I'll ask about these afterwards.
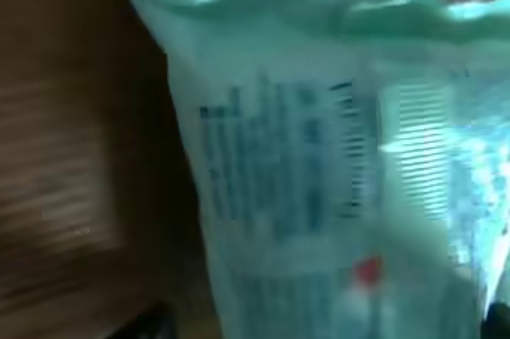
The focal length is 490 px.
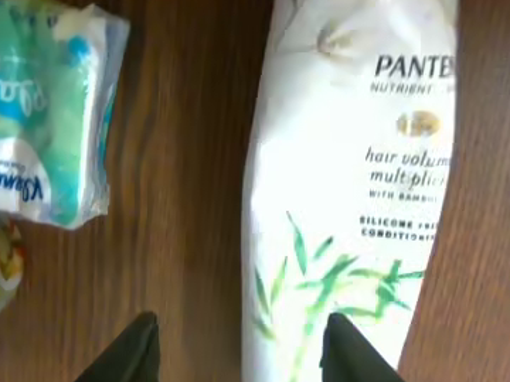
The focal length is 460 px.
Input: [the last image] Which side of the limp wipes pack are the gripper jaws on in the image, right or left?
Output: Right
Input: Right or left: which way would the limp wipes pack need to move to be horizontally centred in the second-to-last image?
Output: Left
